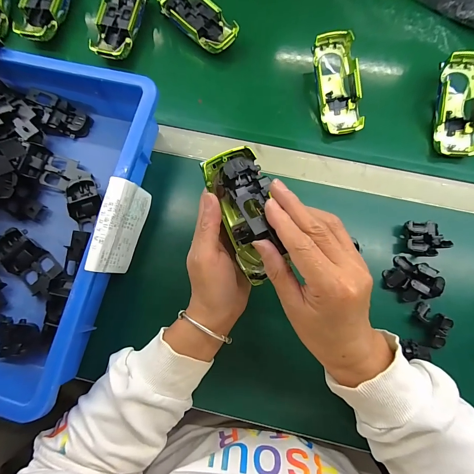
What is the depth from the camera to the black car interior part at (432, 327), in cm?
31.9
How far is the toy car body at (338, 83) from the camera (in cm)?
38.9
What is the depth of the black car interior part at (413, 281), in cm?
33.1
